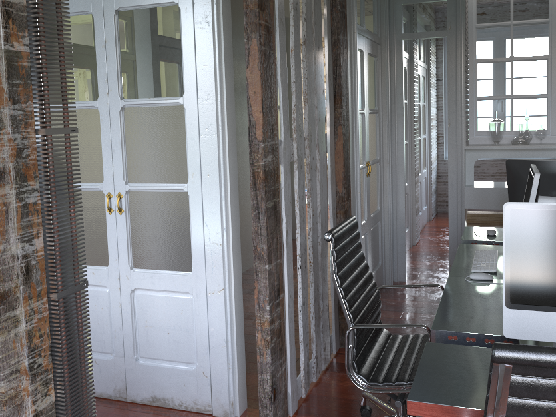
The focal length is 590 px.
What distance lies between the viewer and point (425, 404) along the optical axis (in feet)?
5.23

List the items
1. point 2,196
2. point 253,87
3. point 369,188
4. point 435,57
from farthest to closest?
1. point 435,57
2. point 369,188
3. point 253,87
4. point 2,196

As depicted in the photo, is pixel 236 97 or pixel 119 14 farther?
pixel 236 97

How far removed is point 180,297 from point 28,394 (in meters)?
1.64

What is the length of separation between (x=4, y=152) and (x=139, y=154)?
1.71m

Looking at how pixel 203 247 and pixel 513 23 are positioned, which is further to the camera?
pixel 513 23

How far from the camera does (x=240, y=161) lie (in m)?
5.69

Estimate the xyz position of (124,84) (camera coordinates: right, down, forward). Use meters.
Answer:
(-0.78, -0.63, 3.00)

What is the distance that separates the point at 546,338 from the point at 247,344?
8.26ft

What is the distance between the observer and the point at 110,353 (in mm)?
3291

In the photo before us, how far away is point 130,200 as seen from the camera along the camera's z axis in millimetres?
3095

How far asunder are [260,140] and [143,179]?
2.81ft

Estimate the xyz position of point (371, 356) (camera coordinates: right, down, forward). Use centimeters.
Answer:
(41, 64, 260)

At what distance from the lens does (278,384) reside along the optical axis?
2701mm

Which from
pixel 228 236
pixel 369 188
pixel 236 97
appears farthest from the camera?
pixel 236 97

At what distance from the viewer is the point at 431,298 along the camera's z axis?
478 centimetres

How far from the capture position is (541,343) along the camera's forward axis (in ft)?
6.37

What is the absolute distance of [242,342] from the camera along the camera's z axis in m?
3.08

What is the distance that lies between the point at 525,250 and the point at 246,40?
136 centimetres

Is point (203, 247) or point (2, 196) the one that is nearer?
point (2, 196)

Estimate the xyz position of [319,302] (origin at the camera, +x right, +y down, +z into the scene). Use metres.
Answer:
(0.24, 0.54, 3.45)

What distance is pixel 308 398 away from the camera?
10.6 feet

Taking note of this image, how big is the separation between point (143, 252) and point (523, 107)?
11.8ft
